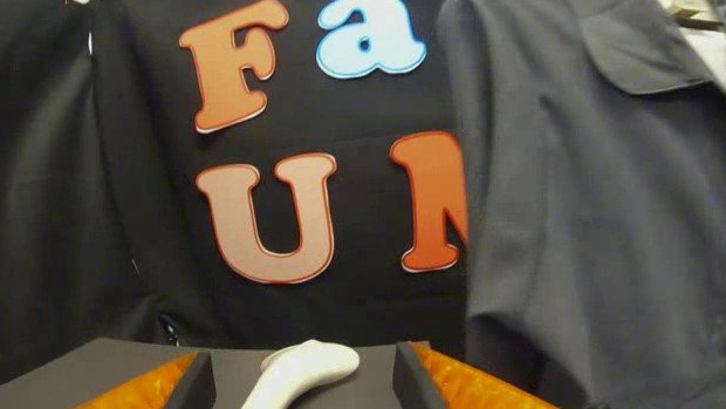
Between pixel column 313, row 123 and the white garment steamer at column 274, row 407, which is nearer the lens?
white garment steamer at column 274, row 407
Depth reading at pixel column 415, row 237, in millimetres? Digits only.
787
Which sits further from the lens, pixel column 347, row 121 or pixel column 590, row 301?
pixel column 347, row 121
does the camera sit more than 540 mm from pixel column 436, row 162
Yes or no?
yes
distance from camera to pixel column 89, row 97, in millimetres? Digits only.
773
How far away does pixel column 278, row 196 sit from the point where this was shot, in millimetres? Digits only.
818
